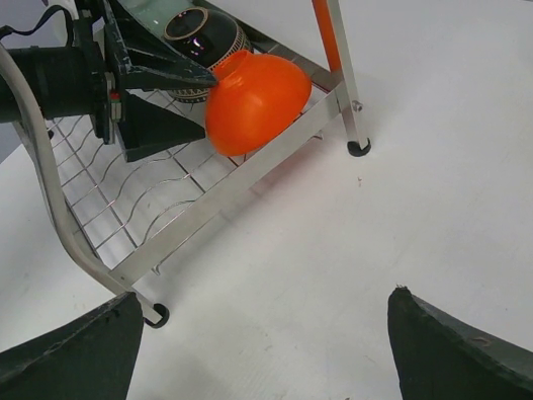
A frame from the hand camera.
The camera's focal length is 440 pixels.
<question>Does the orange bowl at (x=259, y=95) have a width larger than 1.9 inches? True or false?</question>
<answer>true</answer>
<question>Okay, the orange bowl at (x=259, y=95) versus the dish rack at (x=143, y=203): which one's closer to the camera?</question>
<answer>the orange bowl</answer>
